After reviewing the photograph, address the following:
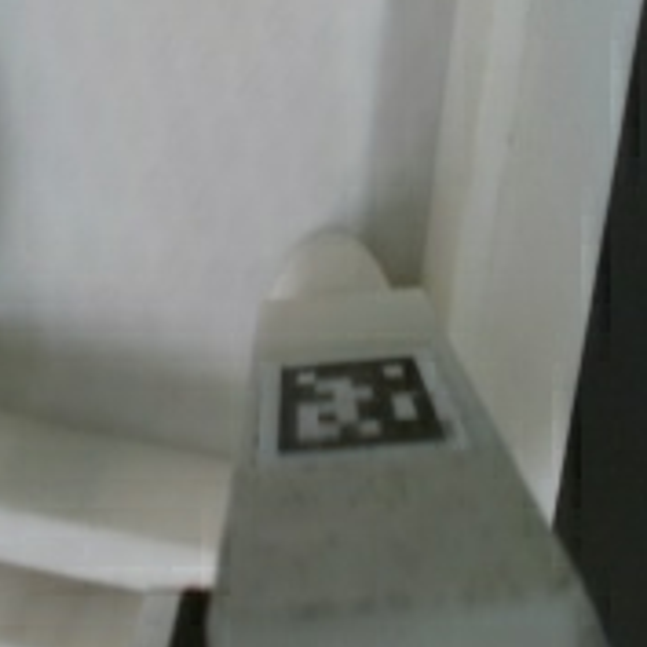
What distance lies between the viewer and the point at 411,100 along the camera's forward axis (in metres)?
0.128

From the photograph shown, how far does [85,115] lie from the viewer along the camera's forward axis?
124mm

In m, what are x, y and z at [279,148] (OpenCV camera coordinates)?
(-0.010, -0.022, 0.127)

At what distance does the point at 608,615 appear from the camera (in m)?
0.156

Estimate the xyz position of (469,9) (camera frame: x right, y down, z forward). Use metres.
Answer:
(0.029, -0.036, 0.116)

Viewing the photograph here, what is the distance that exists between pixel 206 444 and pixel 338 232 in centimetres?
4.2

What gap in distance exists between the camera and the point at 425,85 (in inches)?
5.02

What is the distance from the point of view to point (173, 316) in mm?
131

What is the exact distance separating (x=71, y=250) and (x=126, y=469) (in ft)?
0.098

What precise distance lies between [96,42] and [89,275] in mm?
28

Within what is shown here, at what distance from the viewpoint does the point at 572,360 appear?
4.43 inches

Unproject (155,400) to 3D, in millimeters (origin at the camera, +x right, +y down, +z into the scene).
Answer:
(-39, 10, 133)

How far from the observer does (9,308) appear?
128 mm

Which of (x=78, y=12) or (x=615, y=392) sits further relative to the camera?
(x=615, y=392)

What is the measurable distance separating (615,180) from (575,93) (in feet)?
0.132

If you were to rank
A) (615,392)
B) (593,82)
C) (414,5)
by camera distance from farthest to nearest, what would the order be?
1. (615,392)
2. (414,5)
3. (593,82)

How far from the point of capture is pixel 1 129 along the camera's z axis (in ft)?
0.403

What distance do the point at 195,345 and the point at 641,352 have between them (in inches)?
4.30

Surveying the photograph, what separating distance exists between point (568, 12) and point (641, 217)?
2.04 inches

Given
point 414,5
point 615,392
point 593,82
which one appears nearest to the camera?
point 593,82

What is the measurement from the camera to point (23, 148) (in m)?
0.124

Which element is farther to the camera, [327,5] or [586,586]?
[586,586]
